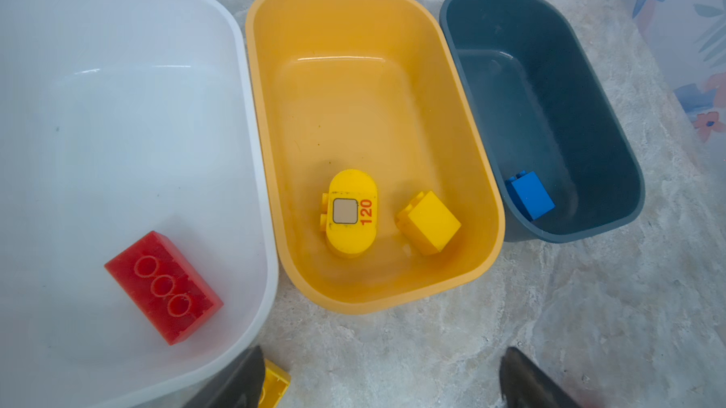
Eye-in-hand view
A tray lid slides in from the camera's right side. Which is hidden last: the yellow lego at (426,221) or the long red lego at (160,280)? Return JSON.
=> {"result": "the long red lego"}
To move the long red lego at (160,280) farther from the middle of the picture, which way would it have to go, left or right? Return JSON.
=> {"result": "left"}
